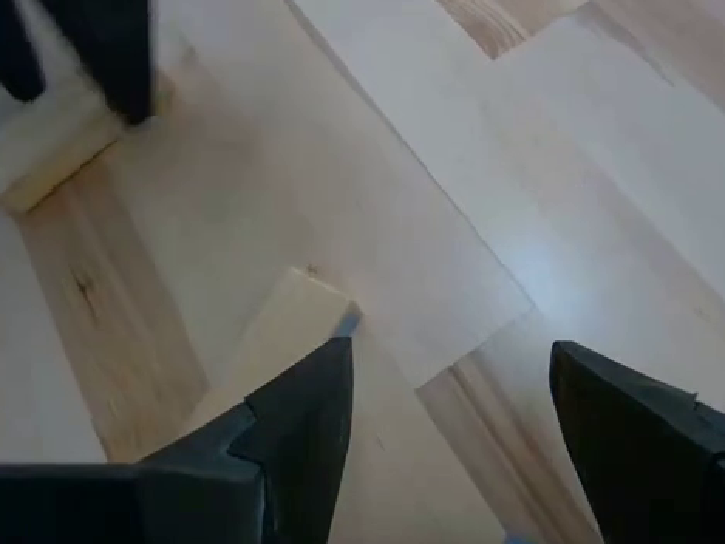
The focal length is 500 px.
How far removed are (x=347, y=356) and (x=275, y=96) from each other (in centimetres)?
12.5

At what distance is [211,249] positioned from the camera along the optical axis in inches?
6.88

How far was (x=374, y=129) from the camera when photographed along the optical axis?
17.6cm

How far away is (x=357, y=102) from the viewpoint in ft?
0.594

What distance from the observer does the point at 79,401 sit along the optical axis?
167 millimetres

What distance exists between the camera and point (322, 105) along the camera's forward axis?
184mm

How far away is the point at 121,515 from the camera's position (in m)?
0.039

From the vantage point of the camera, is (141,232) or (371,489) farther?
(141,232)

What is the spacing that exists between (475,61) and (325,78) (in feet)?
0.181

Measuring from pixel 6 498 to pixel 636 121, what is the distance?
6.91 inches

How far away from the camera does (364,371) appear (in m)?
0.149

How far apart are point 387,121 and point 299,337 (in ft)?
0.271

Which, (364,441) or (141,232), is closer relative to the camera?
(364,441)

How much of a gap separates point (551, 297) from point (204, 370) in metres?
0.108

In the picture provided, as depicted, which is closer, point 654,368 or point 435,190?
point 654,368

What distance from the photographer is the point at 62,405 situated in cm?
16.8

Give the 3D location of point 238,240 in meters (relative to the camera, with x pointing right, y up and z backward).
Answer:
(-0.041, 0.011, -0.173)

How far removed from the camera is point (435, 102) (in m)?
0.173

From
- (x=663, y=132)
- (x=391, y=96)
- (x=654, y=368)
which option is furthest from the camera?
(x=391, y=96)

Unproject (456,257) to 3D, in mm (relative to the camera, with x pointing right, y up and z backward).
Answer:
(30, 5, -154)

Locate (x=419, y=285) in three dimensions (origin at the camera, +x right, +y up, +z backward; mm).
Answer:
(18, -4, -154)

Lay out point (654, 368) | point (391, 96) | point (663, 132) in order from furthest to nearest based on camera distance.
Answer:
point (391, 96) > point (663, 132) > point (654, 368)

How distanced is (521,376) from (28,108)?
197mm
